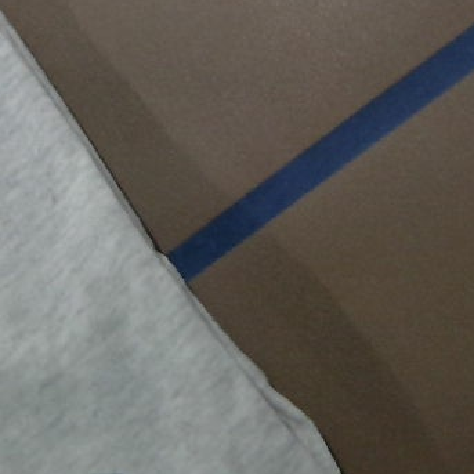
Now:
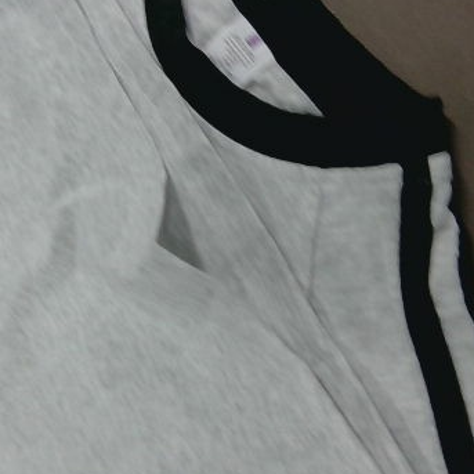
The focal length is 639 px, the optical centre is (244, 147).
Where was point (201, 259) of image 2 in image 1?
out of view
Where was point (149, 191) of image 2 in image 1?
out of view
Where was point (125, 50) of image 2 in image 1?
out of view
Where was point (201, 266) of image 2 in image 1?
out of view
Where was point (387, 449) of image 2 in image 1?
out of view
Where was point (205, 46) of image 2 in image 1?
out of view
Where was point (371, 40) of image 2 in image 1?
out of view
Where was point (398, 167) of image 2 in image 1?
out of view
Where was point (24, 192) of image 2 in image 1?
out of view
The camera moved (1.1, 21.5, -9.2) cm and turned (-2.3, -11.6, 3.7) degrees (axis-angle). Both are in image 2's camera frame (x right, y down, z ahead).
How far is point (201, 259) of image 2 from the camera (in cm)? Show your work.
In image 1: out of view, so can't triangulate
Estimated depth ≈ 26.1 cm
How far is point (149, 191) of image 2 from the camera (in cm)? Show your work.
In image 1: out of view, so can't triangulate
Estimated depth ≈ 27.1 cm
